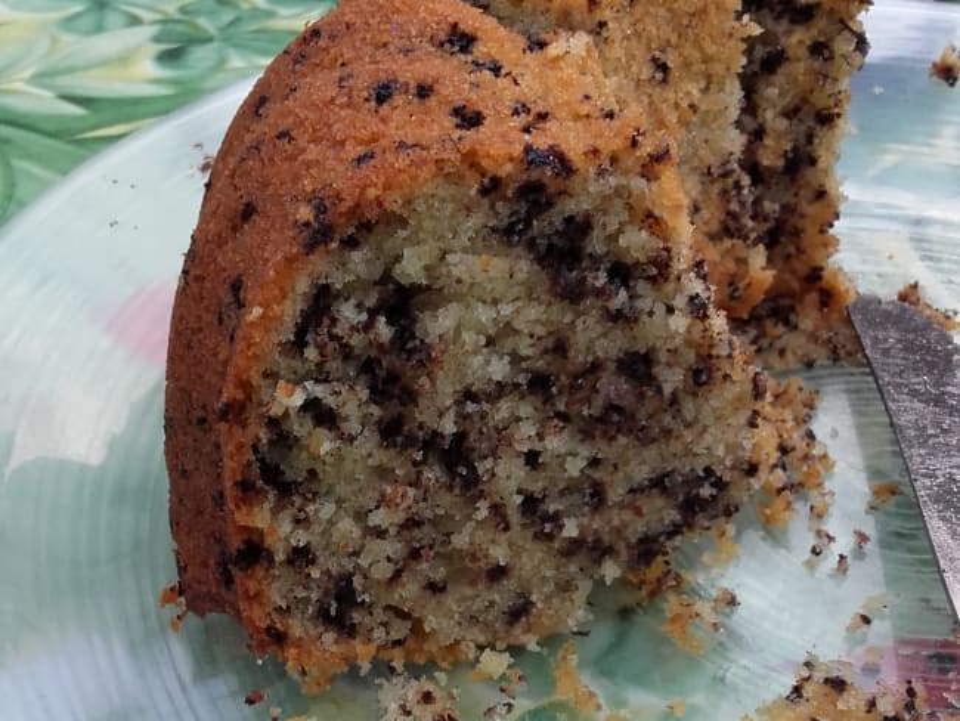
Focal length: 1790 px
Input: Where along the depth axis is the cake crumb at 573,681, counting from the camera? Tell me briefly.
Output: The camera is 0.265 m from the cake crumb at 573,681.
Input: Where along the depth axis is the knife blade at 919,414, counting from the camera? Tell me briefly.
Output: The camera is 0.296 m from the knife blade at 919,414.
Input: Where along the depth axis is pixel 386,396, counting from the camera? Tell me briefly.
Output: The camera is 0.244 m from pixel 386,396.
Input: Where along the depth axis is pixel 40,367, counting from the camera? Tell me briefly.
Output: The camera is 0.302 m from pixel 40,367.
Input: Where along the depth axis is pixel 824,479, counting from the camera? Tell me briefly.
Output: The camera is 0.298 m from pixel 824,479.
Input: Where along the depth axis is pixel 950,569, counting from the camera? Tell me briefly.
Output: The camera is 0.271 m from pixel 950,569.
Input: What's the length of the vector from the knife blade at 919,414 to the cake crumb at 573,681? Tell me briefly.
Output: About 0.077 m, straight-line.
